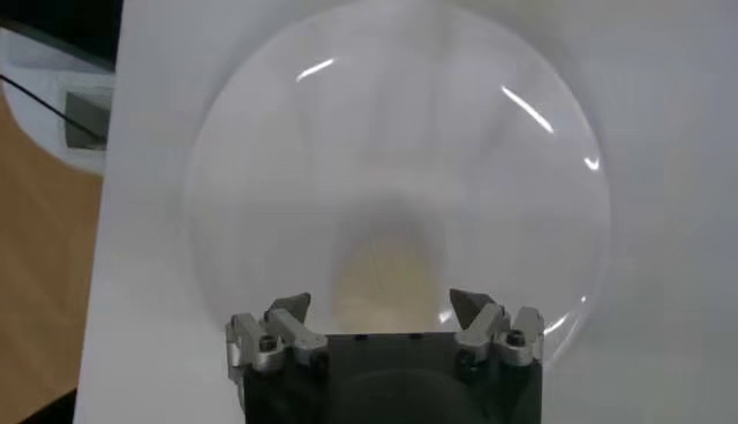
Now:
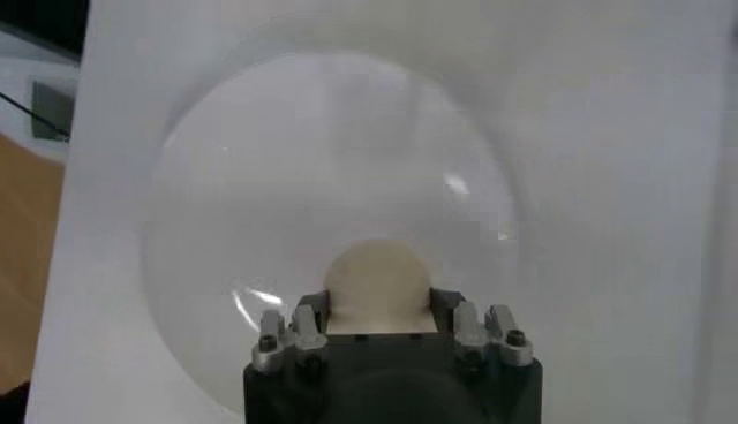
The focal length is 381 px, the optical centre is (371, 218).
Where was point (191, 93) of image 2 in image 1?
[237, 66]
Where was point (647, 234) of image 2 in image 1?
out of view
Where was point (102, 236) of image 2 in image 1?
[146, 223]
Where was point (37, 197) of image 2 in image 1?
[71, 209]
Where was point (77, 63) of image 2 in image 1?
[109, 71]
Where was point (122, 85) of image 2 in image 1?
[164, 61]
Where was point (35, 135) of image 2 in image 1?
[68, 144]
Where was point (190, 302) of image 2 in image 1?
[243, 291]
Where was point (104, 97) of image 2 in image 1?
[146, 74]
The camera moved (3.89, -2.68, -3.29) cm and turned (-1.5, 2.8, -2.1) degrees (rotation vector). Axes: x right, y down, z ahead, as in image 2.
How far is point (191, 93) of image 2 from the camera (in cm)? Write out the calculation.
In image 1: (237, 66)
Lens distortion: small
Without the rotation = (237, 66) rotated by (1.5, -2.8, 2.1) degrees = (220, 46)
Shift in y = 46 - 93 = -47 px
Pixels from centre = 46 - 218 = -172 px
Depth = (focal length · move down - pixels from centre · move ahead) / shift = (381 · (-2.68) - (-172) · (-3.29)) / (-47) = (-1021.08 - 565.88) / (-47) = -1586.96 / (-47) = 33.8 cm
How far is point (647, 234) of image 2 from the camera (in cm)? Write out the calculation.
In image 1: out of view, so can't triangulate
Depth ≈ 35.4 cm
